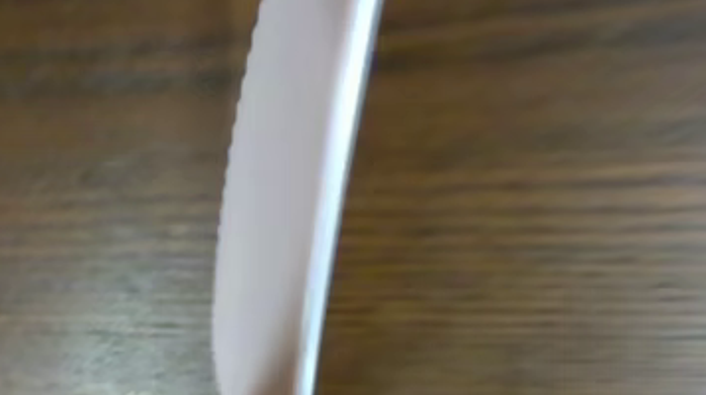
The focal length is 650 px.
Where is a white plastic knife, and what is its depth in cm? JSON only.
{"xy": [299, 109], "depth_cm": 7.6}
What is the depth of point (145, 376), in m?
0.10
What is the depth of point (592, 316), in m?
0.08
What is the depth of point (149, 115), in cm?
8.1
